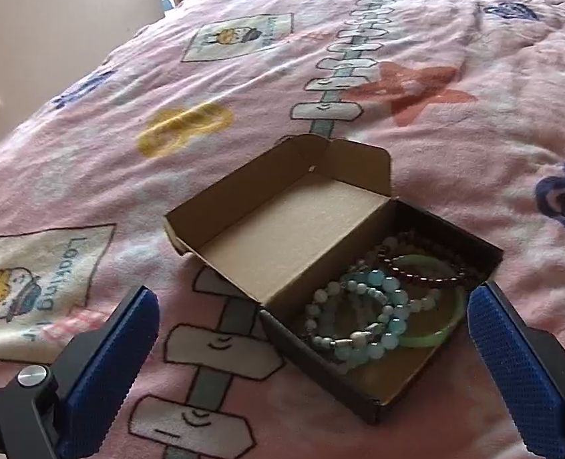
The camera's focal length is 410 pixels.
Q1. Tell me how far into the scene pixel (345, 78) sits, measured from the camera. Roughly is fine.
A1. 0.51 metres

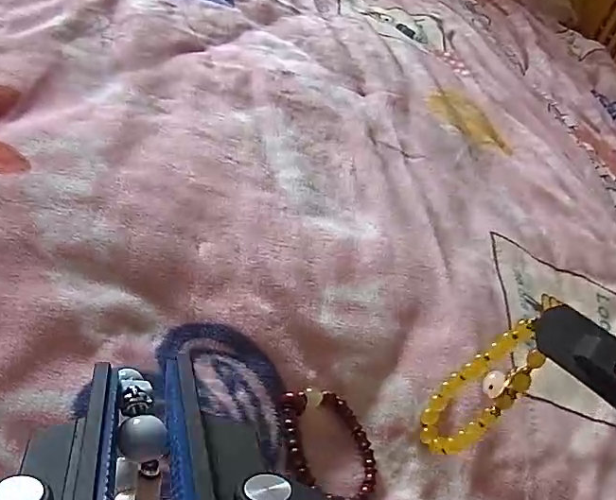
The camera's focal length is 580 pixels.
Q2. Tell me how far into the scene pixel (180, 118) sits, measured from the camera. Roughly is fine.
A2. 0.44 metres

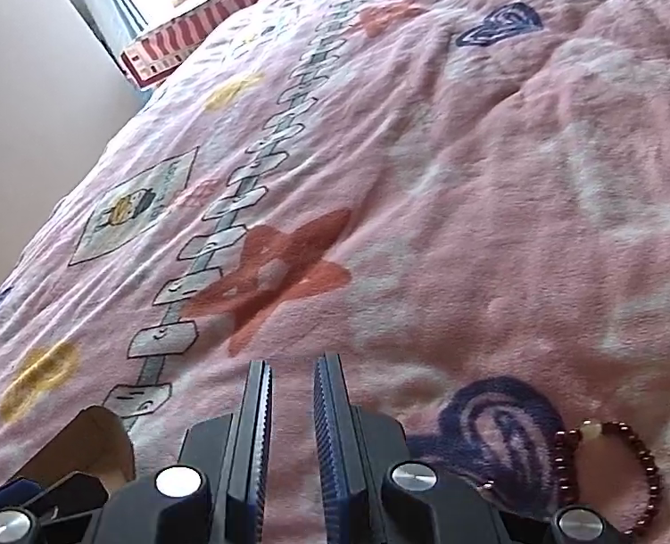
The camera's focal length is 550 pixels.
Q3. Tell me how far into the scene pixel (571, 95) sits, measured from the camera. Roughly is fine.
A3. 0.46 metres

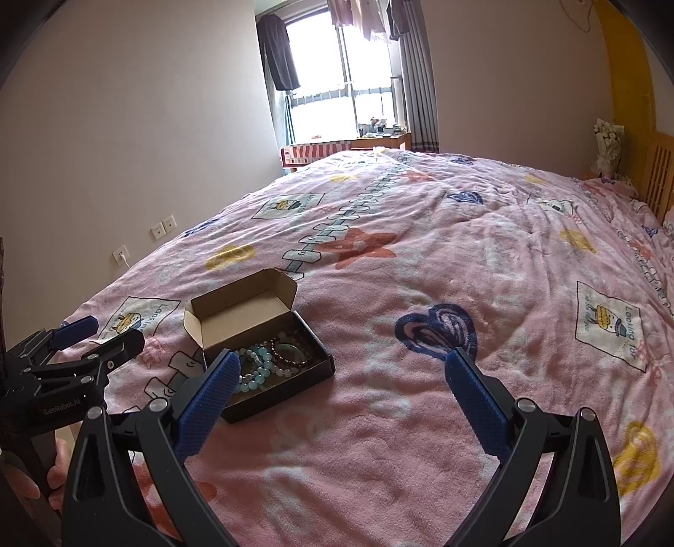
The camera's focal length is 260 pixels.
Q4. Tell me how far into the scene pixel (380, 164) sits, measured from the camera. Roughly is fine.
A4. 1.07 metres

